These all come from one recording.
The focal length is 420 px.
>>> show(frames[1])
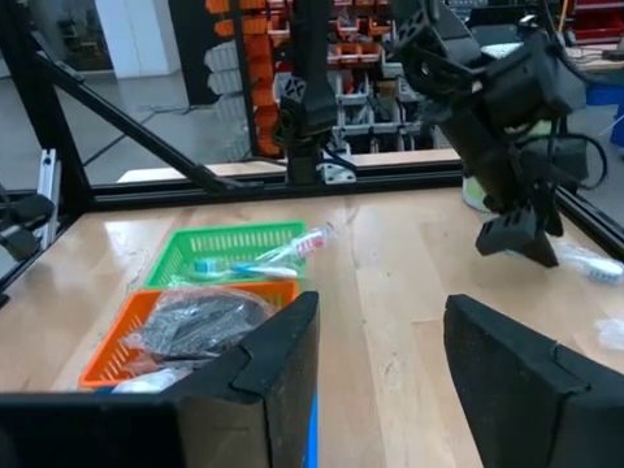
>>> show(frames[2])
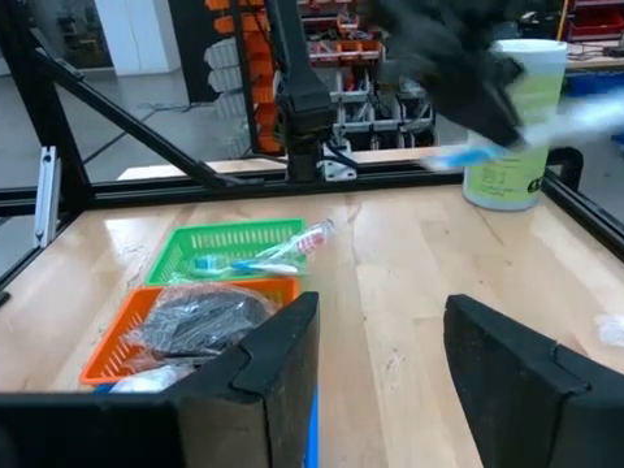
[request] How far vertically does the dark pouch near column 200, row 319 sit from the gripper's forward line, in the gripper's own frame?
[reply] Go 4.7 inches down.
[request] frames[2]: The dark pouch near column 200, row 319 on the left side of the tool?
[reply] Yes
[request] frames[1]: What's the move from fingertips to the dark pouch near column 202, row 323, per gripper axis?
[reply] About 4.7 inches left, 4.8 inches down and 7.4 inches forward.
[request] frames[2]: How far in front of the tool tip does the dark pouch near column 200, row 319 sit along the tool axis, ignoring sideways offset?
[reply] The dark pouch near column 200, row 319 is 7.5 inches ahead.
